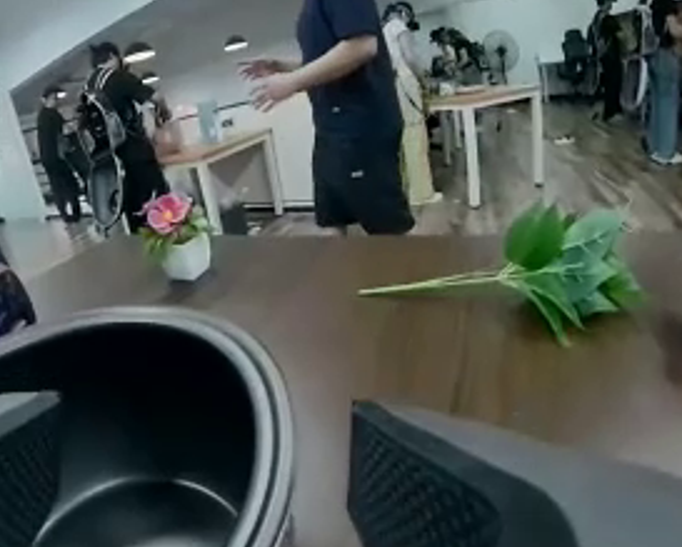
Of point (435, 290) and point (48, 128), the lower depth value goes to point (435, 290).
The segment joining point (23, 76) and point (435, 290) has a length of five hundred fifty-two centimetres.
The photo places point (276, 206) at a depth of three hundred ten centimetres.
